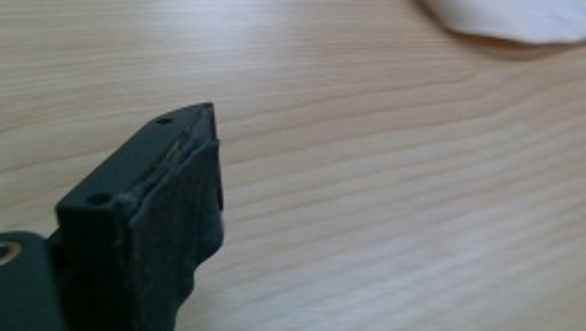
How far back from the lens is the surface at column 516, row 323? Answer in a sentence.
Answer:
From where the picture was taken, the surface at column 516, row 323 is about 13.3 cm away.
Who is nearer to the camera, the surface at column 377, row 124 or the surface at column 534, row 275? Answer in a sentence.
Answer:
Comparing how far the surface at column 377, row 124 and the surface at column 534, row 275 are from the camera, the nearer is the surface at column 534, row 275.
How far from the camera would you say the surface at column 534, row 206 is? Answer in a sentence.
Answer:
The depth of the surface at column 534, row 206 is 15.8 cm.
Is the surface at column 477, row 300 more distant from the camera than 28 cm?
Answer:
No.
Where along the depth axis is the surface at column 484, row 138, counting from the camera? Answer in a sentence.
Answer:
Along the camera's viewing axis, the surface at column 484, row 138 is 17.4 cm out.
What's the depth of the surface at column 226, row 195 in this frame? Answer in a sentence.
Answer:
The camera is separated from the surface at column 226, row 195 by 14.3 cm.
